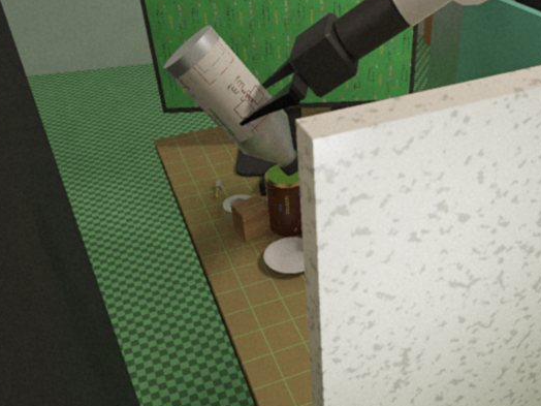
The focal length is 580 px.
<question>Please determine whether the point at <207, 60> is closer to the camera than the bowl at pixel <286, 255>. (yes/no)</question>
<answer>Yes.</answer>
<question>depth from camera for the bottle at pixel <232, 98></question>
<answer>62.9 centimetres.</answer>
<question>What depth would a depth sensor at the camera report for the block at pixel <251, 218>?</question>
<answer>97.4 centimetres.</answer>
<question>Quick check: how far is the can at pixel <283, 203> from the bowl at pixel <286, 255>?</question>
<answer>8.7 centimetres.</answer>
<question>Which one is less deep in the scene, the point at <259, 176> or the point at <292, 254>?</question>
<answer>The point at <292, 254>.</answer>
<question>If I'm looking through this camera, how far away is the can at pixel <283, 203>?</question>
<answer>95.1 centimetres.</answer>
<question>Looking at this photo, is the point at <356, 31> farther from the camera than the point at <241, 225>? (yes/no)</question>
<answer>No.</answer>
